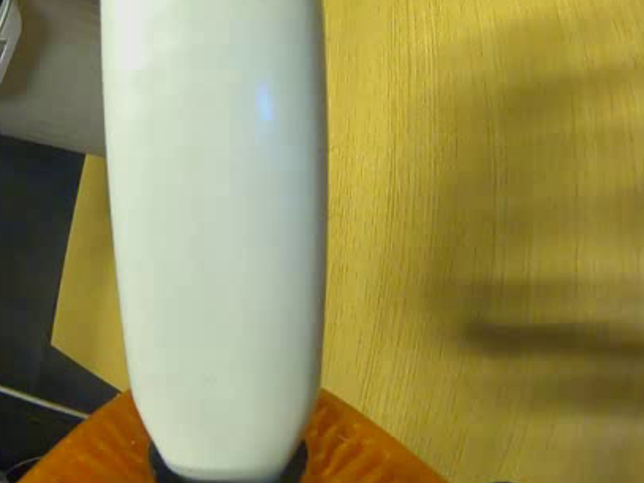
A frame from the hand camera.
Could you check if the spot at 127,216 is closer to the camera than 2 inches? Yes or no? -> no
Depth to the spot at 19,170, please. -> 35.5 inches
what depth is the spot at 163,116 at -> 2.8 inches
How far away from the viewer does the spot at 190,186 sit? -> 2.9 inches
